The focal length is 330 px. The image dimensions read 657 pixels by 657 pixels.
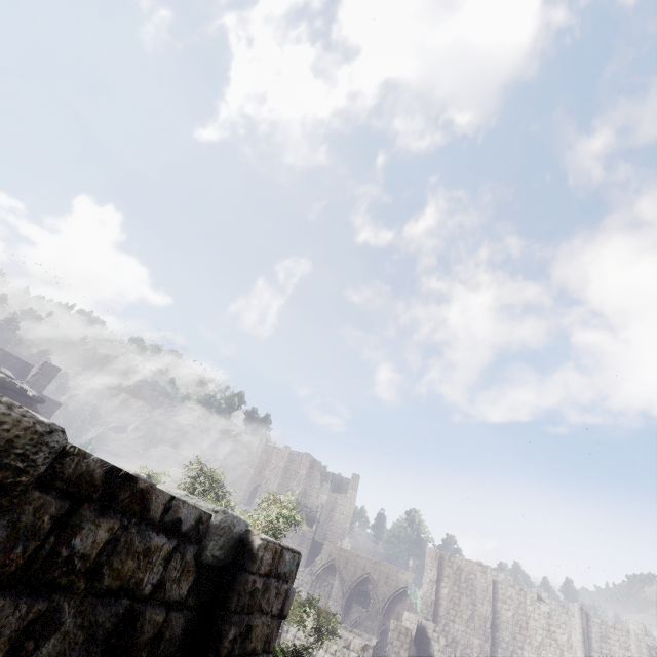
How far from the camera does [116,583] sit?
2.39 metres

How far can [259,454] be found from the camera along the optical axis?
62812 millimetres

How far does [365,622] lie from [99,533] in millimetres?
42556

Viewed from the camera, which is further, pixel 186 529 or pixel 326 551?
pixel 326 551

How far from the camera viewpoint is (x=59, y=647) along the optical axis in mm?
2059

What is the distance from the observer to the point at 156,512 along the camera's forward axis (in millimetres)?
2688

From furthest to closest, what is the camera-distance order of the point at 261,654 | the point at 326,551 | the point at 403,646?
the point at 326,551 → the point at 403,646 → the point at 261,654

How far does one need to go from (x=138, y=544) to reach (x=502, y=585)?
1655 inches

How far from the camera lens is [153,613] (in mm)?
2693

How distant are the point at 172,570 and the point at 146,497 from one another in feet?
2.70

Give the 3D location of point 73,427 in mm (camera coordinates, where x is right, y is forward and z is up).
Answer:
(-48875, 62938, -18980)

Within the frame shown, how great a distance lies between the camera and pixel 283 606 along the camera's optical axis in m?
4.03

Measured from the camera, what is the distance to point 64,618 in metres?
2.08

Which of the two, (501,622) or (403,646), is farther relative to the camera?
(501,622)

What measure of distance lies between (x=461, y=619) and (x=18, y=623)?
42.2m

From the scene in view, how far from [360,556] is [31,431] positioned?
43.2 metres

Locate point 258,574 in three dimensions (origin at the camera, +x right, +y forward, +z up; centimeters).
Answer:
(-75, 352, -263)

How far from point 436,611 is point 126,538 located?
137ft

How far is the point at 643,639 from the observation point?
31.5 m

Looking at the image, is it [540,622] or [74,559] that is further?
[540,622]

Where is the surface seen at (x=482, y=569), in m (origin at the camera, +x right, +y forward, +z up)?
(15.67, 33.31, -24.41)

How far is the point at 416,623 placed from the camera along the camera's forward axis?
960 inches

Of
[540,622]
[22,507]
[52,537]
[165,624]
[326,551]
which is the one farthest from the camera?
[326,551]
